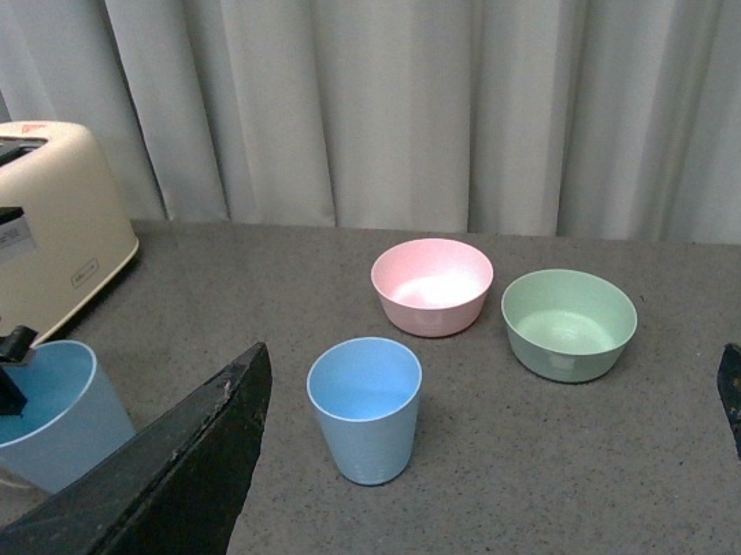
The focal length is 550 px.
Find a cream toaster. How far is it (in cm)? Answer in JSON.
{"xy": [55, 230], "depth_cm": 50.6}
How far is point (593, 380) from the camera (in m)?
0.471
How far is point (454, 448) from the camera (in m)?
0.411
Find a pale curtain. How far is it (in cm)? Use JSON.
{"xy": [452, 65], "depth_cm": 58.6}
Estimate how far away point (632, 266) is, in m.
0.627
